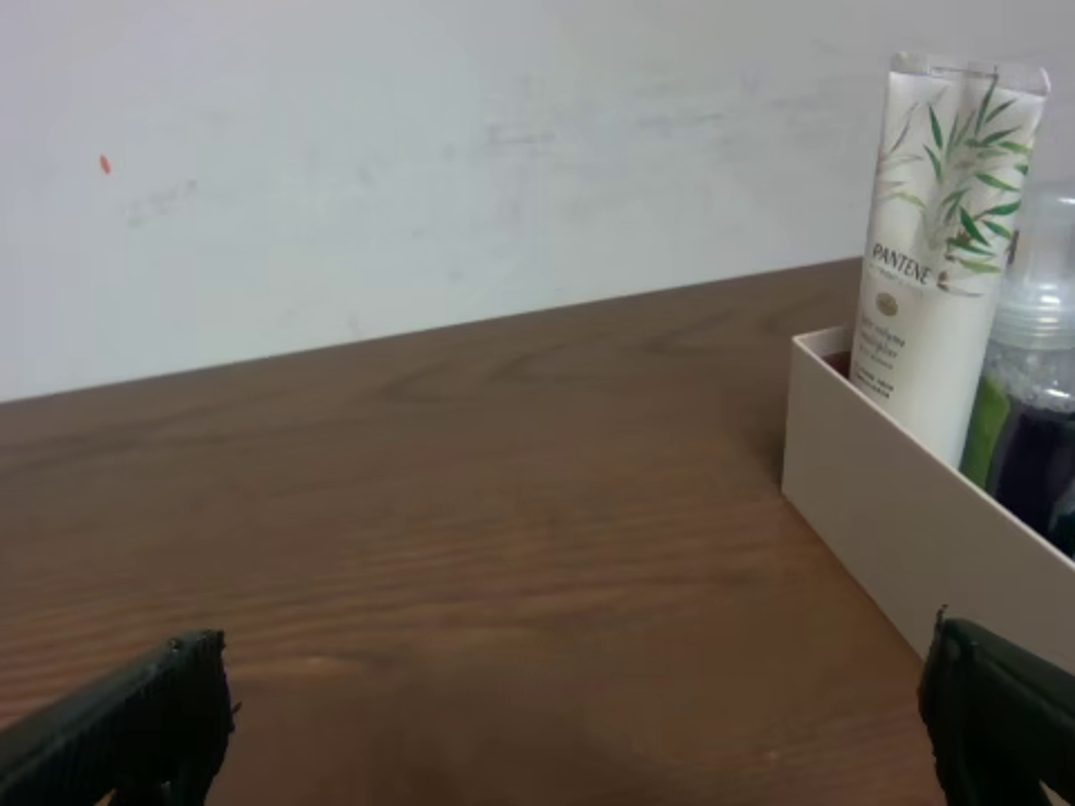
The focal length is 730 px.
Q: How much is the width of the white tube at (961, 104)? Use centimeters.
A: 4.9
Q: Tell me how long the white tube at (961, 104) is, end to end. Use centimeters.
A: 12.6
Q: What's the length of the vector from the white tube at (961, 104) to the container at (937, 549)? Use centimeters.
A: 15.4
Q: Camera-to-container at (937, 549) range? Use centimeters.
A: 26.1
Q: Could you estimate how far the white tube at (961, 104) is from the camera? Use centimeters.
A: 23.9
